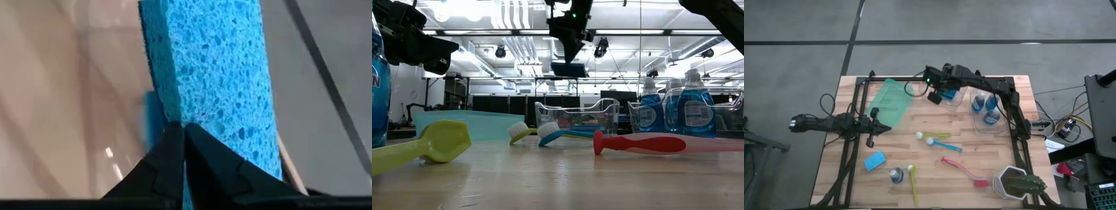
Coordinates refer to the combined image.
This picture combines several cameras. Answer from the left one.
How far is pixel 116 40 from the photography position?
324 mm

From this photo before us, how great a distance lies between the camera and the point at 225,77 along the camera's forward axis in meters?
0.118

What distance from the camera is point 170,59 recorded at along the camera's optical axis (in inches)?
4.28

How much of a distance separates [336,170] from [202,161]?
6.163ft

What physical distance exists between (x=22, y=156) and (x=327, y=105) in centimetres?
173.5

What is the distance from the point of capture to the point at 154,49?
11.6 cm

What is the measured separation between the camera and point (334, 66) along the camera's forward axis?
177.1cm

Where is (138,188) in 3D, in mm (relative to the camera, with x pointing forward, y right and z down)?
(62, -10, 18)

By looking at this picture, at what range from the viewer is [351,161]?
1781 millimetres

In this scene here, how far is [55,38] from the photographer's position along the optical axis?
0.296m

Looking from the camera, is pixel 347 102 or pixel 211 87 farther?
pixel 347 102

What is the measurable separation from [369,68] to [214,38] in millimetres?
2107

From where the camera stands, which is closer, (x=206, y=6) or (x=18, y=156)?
(x=206, y=6)

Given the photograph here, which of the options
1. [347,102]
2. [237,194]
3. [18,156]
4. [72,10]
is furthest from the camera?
[347,102]

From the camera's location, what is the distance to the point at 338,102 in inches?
69.45

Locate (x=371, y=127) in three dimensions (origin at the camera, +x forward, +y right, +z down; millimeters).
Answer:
(1872, 1115, 131)
